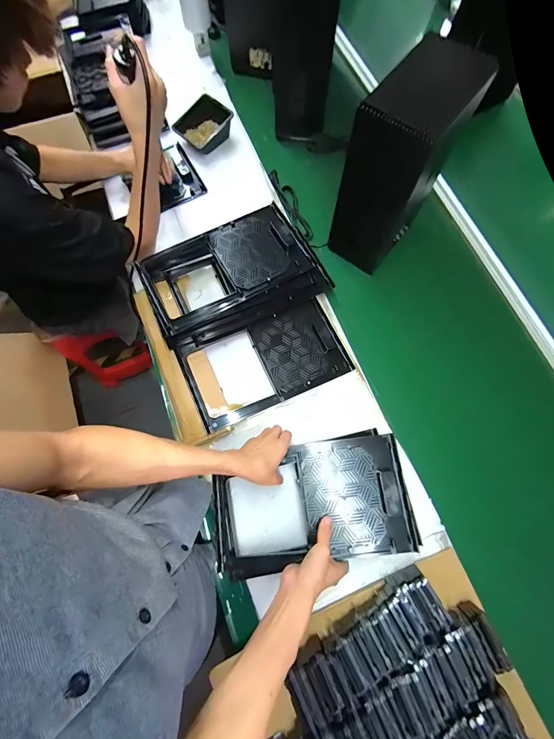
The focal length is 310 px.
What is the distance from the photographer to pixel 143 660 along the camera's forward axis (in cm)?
23.3

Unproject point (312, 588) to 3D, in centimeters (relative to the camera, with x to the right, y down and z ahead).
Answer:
(5.0, 31.3, 43.9)

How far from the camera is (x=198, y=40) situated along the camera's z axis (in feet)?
3.106

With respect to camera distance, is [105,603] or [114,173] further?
[114,173]

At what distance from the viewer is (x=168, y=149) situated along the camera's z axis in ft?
2.916

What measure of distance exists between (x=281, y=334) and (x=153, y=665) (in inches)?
22.25

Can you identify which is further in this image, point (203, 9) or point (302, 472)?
point (203, 9)

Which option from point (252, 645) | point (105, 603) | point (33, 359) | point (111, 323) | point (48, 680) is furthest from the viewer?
point (33, 359)

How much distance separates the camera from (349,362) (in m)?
0.698

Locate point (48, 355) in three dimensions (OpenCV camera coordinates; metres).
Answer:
(-0.959, -0.057, 1.287)

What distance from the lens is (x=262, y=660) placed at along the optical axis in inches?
14.85

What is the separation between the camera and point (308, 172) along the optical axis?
36.69 inches

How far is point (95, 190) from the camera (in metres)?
1.029

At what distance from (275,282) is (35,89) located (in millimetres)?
1143

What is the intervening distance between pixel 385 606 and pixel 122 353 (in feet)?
4.965

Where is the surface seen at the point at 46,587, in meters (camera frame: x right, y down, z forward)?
(-0.149, 0.141, 0.198)

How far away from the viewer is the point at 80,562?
231 mm

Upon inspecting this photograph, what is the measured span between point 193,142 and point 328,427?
87.8cm

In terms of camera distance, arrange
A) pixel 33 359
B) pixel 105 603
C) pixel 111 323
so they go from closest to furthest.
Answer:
pixel 105 603
pixel 111 323
pixel 33 359

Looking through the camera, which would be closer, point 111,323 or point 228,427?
point 228,427

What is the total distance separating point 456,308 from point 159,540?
713mm

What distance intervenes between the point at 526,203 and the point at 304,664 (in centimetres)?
129.8

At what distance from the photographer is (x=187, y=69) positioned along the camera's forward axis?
100.4cm
